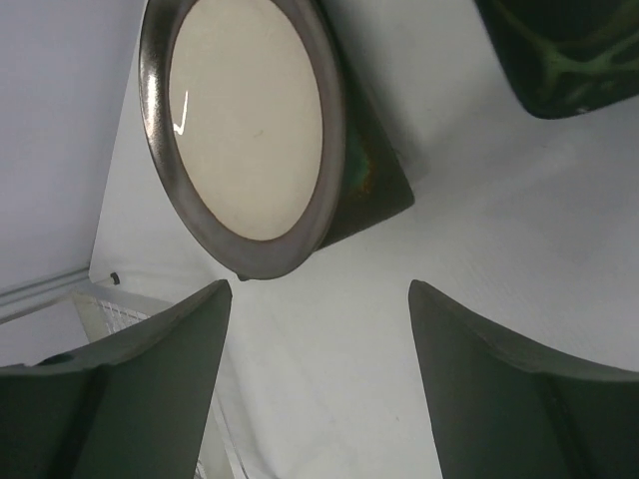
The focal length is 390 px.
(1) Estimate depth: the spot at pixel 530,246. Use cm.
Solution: 19.3 centimetres
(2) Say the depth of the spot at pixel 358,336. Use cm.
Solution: 30.2 centimetres
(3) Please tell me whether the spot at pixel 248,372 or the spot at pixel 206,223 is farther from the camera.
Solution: the spot at pixel 248,372
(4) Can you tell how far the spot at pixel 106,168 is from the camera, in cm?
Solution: 60.0 centimetres
